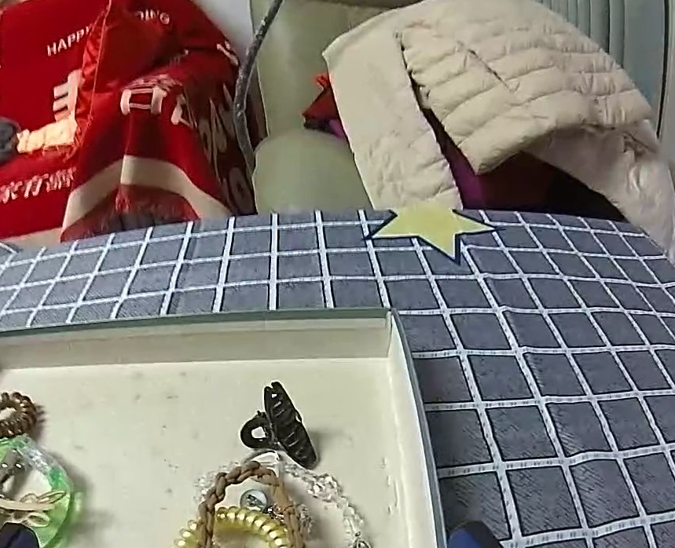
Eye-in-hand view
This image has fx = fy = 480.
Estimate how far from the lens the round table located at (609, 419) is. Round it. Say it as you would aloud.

twenty-five centimetres

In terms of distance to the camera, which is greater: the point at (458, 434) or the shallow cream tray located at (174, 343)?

the shallow cream tray located at (174, 343)

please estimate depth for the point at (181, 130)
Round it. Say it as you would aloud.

eighty-six centimetres

